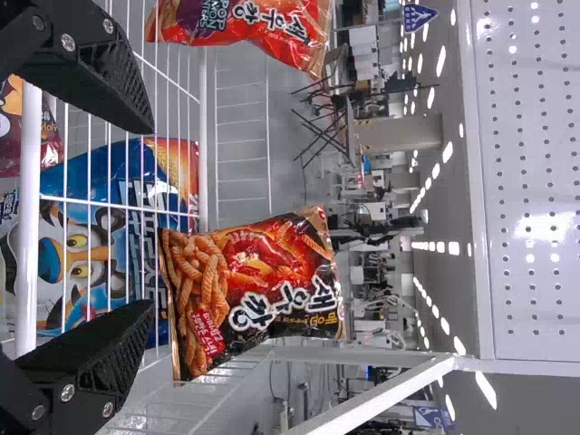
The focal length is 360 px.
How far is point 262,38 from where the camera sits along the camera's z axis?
0.414m

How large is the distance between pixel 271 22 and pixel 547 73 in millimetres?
319

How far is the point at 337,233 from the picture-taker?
173.02 inches

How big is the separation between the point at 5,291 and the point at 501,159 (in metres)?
0.600

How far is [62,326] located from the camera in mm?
426

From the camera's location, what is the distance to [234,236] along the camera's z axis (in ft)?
1.328

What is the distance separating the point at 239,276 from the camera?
39.1 cm

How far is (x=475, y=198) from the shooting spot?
0.407 m

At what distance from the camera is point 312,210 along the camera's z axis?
1.494 ft

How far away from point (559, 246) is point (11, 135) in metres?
0.673

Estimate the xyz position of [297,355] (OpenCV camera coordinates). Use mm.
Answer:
(5, 175, 444)

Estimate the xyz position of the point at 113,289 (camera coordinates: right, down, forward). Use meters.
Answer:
(-0.224, 0.092, 0.441)

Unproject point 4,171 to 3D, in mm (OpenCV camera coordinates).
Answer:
(-379, -57, 464)

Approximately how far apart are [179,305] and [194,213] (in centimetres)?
14.4

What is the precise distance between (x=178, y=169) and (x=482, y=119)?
0.379 m

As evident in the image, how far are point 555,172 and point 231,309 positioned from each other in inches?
15.13

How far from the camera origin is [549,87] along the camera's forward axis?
15.63 inches

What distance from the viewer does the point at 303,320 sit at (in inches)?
16.04
